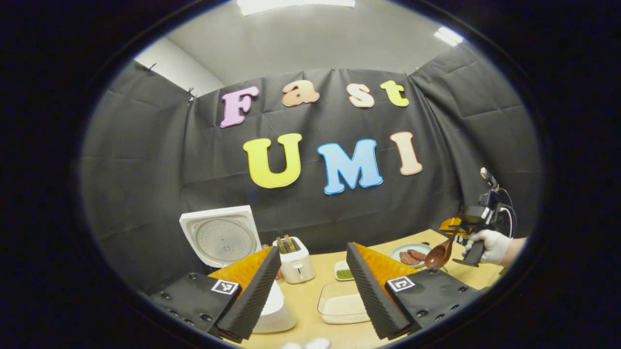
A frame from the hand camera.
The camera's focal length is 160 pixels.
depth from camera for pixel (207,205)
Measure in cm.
Approximately 82.9 cm

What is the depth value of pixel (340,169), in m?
Approximately 0.871 m

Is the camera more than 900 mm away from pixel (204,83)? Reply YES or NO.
YES

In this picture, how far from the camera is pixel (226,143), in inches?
Approximately 34.5 in

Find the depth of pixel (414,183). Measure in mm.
Approximately 847 mm

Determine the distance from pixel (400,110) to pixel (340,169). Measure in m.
Approximately 0.684 m

